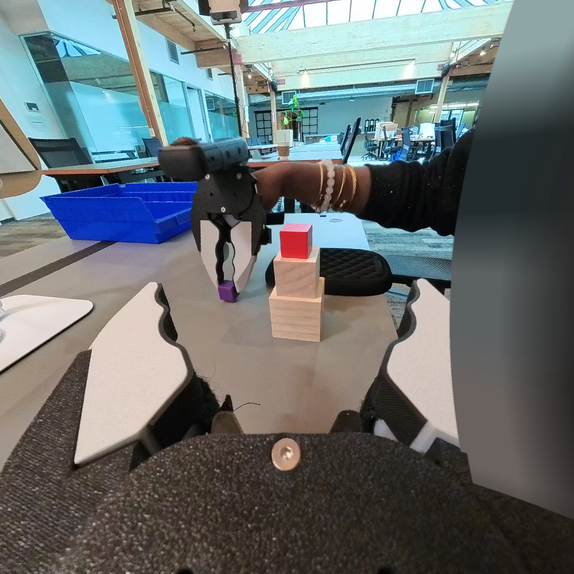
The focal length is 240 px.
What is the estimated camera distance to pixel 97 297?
350mm

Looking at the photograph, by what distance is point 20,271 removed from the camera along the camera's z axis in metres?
0.441

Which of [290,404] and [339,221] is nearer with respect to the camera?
[290,404]

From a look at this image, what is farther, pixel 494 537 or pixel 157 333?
pixel 157 333

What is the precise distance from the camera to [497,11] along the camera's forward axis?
169.86 inches

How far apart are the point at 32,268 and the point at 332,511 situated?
63.7 centimetres

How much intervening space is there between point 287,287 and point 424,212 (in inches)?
11.16

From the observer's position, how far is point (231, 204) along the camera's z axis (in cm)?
28.5

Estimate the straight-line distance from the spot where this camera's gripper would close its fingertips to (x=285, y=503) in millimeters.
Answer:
112

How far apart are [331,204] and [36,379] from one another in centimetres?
40.2

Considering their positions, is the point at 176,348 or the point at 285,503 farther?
the point at 176,348

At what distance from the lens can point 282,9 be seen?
4734mm

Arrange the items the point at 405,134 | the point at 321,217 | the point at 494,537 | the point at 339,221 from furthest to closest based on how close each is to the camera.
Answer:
the point at 405,134 > the point at 321,217 > the point at 339,221 > the point at 494,537

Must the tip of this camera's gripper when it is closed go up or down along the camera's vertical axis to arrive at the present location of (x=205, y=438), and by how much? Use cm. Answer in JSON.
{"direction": "down", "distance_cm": 4.2}

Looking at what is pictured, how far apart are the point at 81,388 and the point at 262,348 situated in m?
0.185

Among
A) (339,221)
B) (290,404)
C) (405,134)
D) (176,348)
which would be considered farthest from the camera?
(405,134)

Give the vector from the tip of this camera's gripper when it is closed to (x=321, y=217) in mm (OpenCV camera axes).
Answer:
(95, -181, 513)

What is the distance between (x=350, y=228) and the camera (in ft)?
1.868

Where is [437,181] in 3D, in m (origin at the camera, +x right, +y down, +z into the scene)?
(0.221, -0.155, 0.354)

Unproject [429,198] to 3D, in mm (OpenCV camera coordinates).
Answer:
(216, -134, 365)

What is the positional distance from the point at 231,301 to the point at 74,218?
0.505 m

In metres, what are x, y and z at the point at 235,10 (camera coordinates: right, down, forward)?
(-0.338, -1.814, 1.580)

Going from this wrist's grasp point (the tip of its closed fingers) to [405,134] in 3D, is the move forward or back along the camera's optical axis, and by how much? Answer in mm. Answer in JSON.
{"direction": "forward", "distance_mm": 4675}

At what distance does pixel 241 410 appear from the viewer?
190mm

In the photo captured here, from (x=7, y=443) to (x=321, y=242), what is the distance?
0.472m

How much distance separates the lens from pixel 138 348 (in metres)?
0.080

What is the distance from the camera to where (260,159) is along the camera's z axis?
6.180ft
